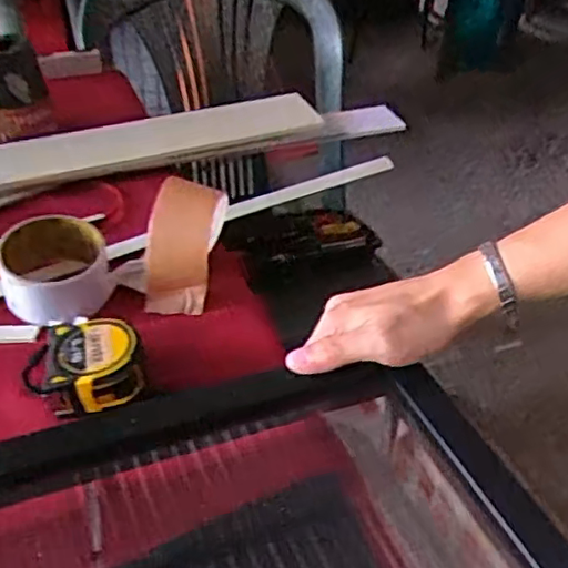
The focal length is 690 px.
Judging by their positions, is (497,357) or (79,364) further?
(497,357)

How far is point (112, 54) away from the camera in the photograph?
123.2cm

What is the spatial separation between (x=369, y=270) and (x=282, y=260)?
172mm

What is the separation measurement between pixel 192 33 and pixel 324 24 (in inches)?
9.26

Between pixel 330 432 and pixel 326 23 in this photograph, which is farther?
pixel 326 23

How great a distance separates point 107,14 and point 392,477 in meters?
0.96

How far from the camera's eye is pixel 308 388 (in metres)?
0.46

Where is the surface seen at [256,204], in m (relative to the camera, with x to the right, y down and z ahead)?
(-0.027, -0.079, 0.704)

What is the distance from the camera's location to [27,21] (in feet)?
7.37

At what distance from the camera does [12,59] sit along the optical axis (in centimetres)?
75.8

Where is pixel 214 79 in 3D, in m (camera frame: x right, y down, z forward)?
(-0.130, -0.388, 1.344)

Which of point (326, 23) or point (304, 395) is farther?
point (326, 23)

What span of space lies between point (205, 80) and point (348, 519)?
1.04m

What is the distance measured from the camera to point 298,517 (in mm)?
459

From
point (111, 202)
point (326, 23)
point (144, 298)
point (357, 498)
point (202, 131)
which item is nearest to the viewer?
point (357, 498)

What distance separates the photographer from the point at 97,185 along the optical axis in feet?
2.35

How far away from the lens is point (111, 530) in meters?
0.43

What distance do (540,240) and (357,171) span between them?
37.5 centimetres

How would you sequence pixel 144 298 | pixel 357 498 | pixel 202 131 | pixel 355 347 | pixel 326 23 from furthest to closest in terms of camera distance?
pixel 326 23 > pixel 202 131 > pixel 144 298 > pixel 357 498 > pixel 355 347

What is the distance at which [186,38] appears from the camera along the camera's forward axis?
1262mm

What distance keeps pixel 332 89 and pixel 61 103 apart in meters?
0.56

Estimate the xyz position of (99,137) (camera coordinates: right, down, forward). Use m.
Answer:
(-0.194, -0.154, 0.751)

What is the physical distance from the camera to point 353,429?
1.543 feet
